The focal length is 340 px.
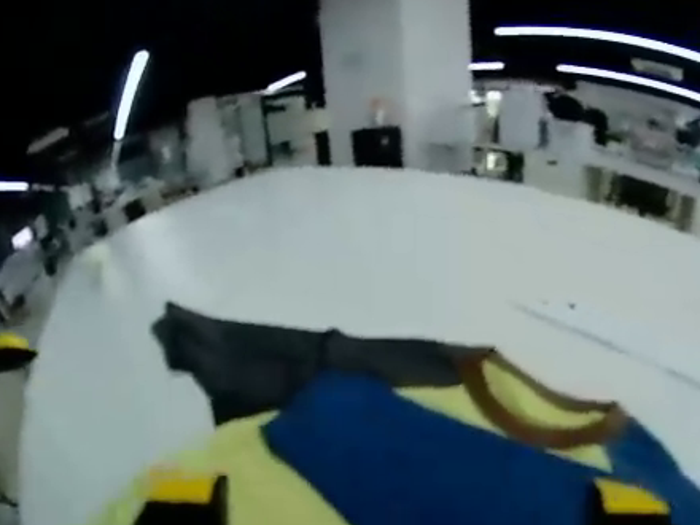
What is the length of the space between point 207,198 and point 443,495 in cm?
136.9

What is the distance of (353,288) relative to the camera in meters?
0.405

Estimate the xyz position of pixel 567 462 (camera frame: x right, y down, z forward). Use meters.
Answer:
(0.136, 0.122, 0.150)

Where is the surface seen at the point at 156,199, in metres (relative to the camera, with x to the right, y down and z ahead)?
(-3.012, -1.099, 4.557)

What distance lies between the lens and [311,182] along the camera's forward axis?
45.74 inches

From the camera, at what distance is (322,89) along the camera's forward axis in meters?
2.871

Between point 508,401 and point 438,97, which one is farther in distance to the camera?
point 438,97

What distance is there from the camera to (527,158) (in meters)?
1.933

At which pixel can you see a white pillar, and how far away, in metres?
(393, 59), 2.290 metres

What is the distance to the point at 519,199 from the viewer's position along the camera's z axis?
2.367ft

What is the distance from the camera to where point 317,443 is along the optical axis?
19.8 cm

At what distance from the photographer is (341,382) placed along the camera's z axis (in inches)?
9.88

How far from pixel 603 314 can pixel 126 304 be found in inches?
27.18

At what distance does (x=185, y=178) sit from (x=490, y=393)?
5.596 m

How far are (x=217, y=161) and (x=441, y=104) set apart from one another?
391.2 centimetres

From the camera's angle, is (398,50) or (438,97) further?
(438,97)

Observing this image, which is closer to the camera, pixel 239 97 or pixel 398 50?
pixel 398 50

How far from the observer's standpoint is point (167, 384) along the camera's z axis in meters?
0.285
